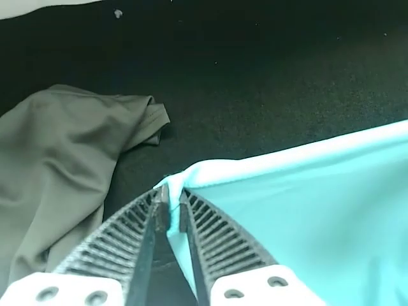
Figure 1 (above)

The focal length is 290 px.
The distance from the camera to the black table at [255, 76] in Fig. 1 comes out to 14 inches.
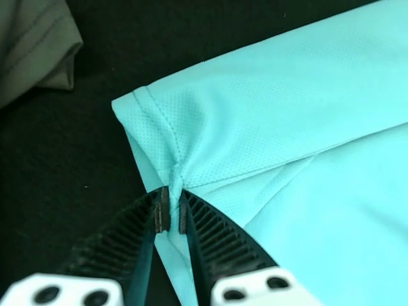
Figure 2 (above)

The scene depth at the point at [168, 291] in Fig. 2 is 7 inches.
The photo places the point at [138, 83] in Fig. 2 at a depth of 7 inches.
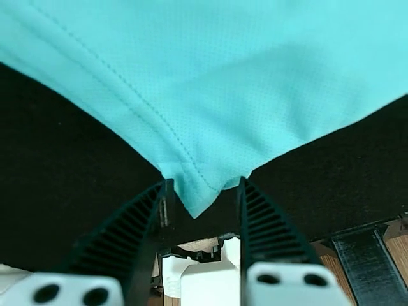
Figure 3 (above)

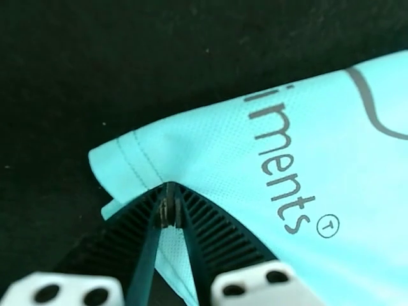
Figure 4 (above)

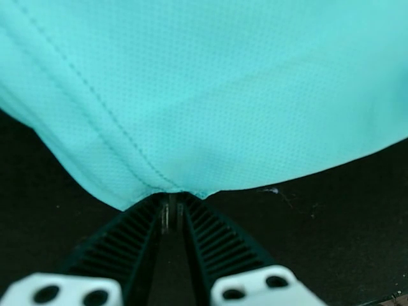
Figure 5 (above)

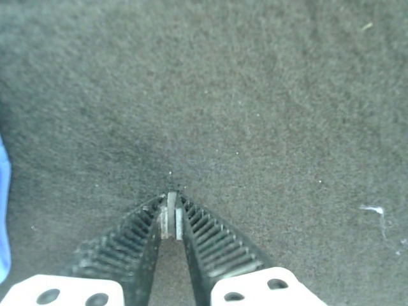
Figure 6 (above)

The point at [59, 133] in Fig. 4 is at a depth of 5 inches.
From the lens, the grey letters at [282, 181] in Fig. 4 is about 5 inches away.
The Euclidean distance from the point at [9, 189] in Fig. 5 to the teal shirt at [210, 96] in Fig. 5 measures 4 inches.
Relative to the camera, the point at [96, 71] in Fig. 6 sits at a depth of 5 inches.
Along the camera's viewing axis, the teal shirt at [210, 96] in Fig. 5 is 4 inches out.
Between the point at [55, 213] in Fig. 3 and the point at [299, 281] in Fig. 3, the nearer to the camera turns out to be the point at [299, 281] in Fig. 3.
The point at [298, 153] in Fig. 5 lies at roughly 5 inches from the camera.
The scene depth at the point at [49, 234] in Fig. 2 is 7 inches.
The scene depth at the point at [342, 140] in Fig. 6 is 6 inches.
